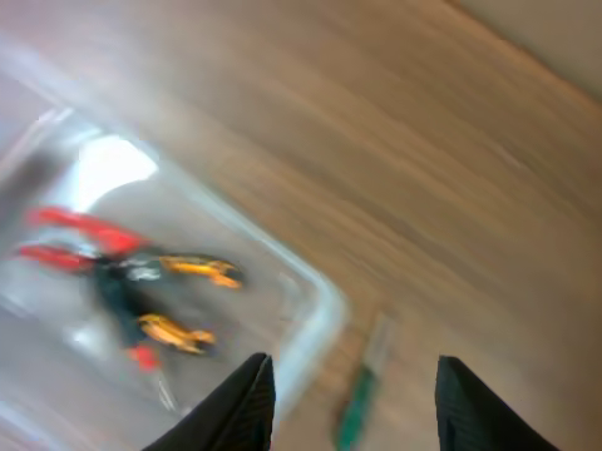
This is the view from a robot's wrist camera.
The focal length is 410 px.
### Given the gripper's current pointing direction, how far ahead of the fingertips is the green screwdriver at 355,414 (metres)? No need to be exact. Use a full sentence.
Ignoring sideways offset, the green screwdriver at 355,414 is ahead of the fingertips along the approach axis by 0.19 metres.

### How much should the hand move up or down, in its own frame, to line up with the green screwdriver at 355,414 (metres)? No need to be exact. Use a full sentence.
In the gripper's own frame, the vertical correction needed to align with the green screwdriver at 355,414 is 0.24 metres down.

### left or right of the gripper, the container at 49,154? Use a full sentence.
To reach the container at 49,154, the hand has to go left.

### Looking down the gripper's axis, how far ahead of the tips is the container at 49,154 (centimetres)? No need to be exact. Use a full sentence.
The approach-axis offset between the TCP and the container at 49,154 is 27 centimetres.

